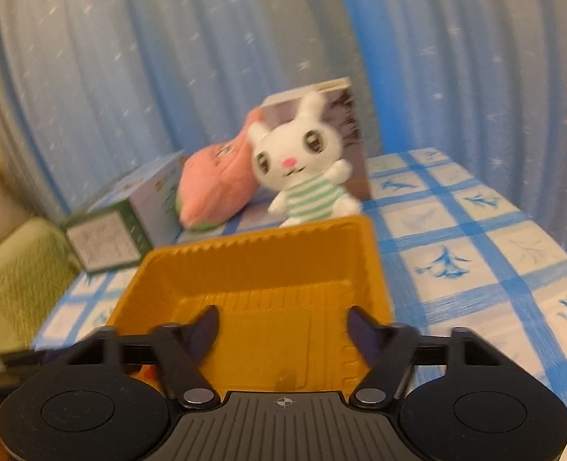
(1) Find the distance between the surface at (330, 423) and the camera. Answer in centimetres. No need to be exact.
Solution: 5 centimetres
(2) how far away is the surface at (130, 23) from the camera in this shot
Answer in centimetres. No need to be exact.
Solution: 57 centimetres
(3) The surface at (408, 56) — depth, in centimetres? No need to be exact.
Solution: 50 centimetres
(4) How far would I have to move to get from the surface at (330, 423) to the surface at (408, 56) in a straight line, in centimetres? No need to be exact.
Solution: 66 centimetres
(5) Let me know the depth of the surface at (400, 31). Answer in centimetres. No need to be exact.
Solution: 47 centimetres
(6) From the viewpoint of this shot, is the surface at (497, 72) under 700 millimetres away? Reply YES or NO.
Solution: YES
